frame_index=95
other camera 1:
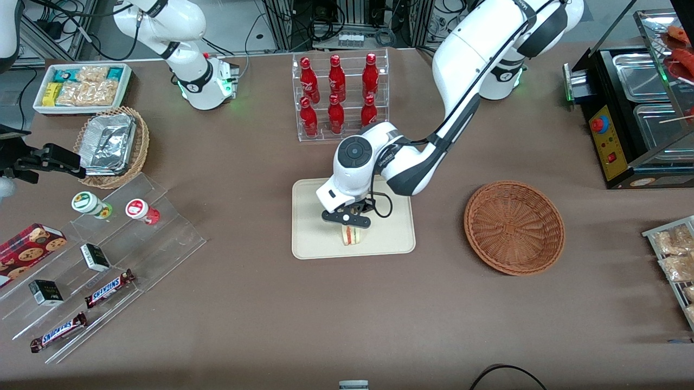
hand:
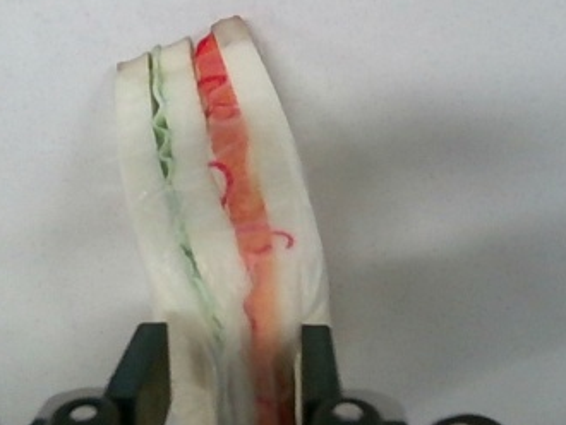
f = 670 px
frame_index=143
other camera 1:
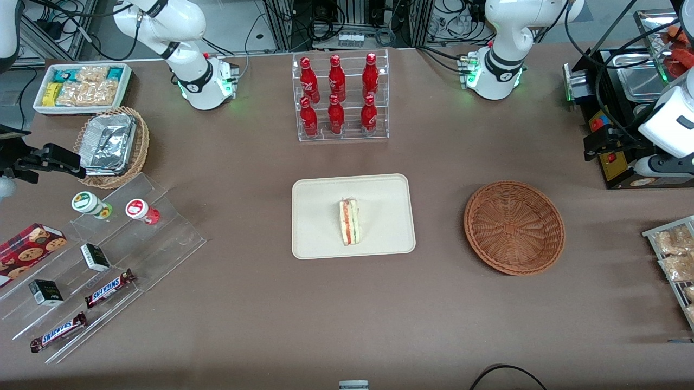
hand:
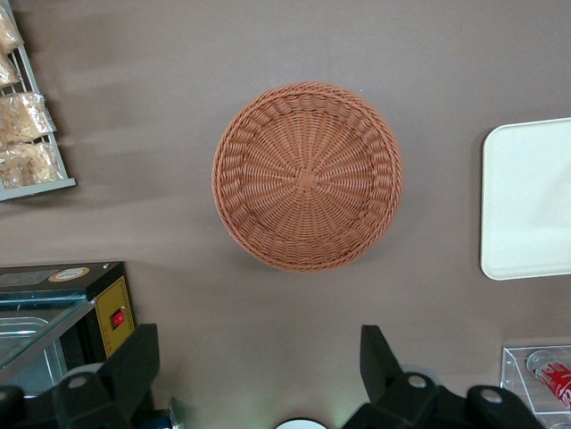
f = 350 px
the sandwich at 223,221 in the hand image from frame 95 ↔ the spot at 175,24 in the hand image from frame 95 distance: 81mm
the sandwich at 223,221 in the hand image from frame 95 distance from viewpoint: 182mm
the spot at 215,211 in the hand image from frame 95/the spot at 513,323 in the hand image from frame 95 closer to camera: the spot at 215,211 in the hand image from frame 95
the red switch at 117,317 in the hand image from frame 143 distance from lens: 593mm
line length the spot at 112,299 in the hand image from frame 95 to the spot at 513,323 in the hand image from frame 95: 149mm
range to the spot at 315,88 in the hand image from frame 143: 498mm
